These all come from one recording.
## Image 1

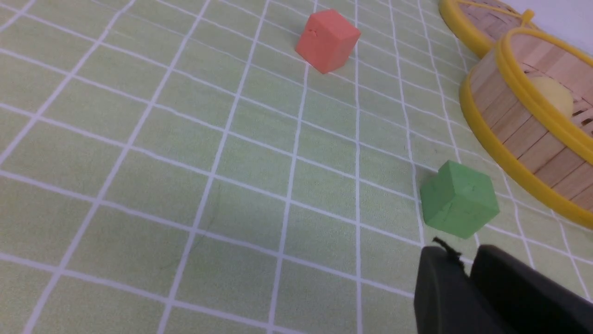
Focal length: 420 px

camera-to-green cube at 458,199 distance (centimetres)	27
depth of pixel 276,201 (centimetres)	25
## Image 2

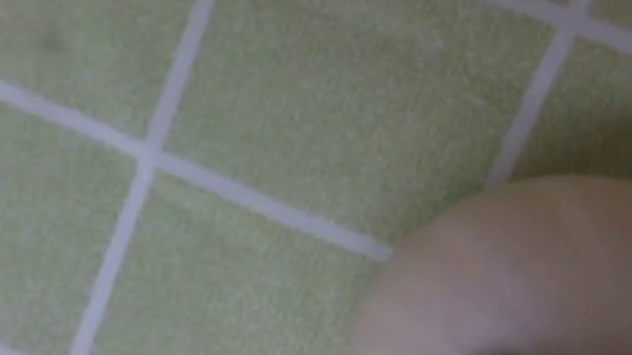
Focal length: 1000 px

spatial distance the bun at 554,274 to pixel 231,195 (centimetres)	5
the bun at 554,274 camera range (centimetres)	12
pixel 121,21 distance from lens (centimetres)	15
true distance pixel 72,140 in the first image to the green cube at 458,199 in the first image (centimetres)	23
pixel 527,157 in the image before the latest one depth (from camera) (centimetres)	37
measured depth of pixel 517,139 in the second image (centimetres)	14
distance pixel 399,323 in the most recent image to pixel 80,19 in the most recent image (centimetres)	7
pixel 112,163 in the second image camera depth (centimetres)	15
